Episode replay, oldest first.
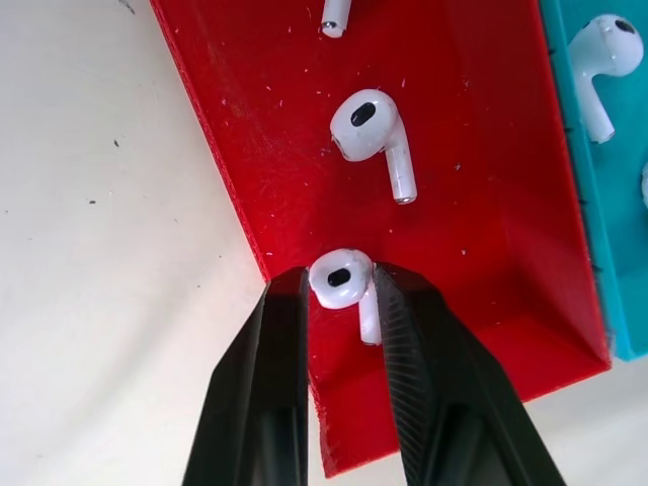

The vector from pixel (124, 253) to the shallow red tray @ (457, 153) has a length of 4.1in.
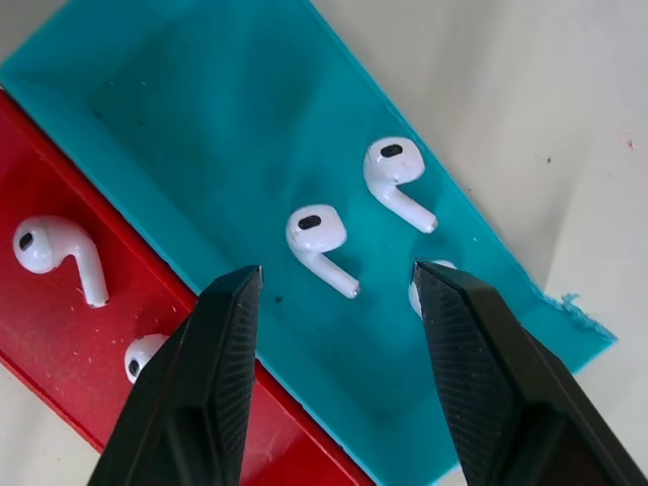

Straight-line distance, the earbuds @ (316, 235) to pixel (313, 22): 2.7in.
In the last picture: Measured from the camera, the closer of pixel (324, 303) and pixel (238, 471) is pixel (238, 471).
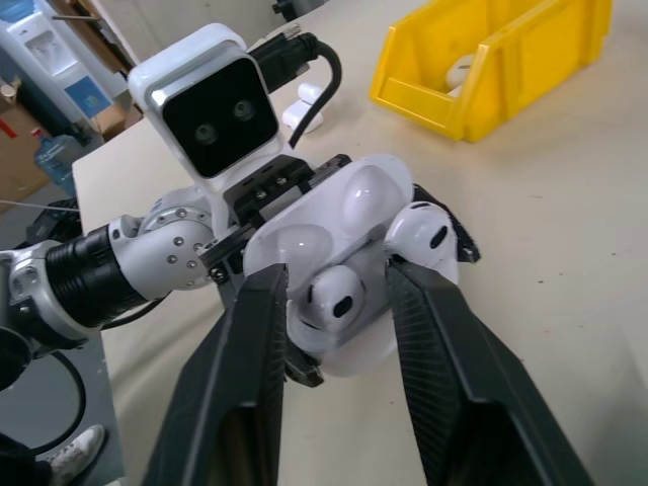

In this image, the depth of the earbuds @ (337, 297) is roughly 4.3in.
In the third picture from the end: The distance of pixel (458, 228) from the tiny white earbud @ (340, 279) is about 1.6in.
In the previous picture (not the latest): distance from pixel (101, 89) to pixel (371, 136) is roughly 3.5in
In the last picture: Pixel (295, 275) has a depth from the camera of 4.4in.
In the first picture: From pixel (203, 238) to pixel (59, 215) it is 1.7in.
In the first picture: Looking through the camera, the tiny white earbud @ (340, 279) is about 4.3in away.
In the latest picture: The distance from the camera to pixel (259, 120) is 6.7in.
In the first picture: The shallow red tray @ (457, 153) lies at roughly 4.6in from the camera.
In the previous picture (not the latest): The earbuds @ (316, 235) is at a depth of 4.9in.
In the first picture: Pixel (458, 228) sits 4.8in from the camera.
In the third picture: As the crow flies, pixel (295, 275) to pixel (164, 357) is 8.7in.
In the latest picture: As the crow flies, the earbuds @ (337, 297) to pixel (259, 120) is 3.7in.
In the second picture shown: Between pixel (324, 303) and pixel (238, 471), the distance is 2.9in.
